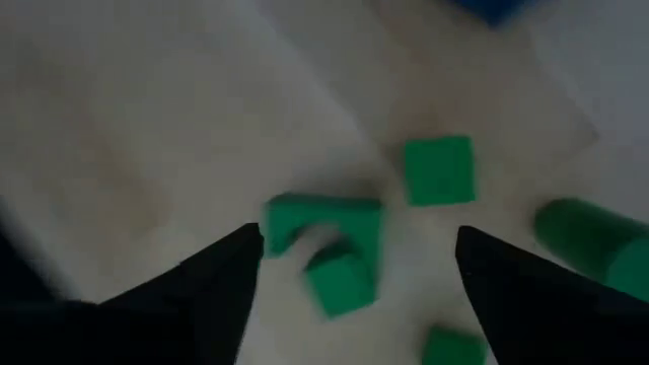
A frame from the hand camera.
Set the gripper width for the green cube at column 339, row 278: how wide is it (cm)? Approx. 3.1 cm
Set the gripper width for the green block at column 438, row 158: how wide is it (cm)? Approx. 2.9 cm
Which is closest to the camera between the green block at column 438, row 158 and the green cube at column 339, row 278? The green block
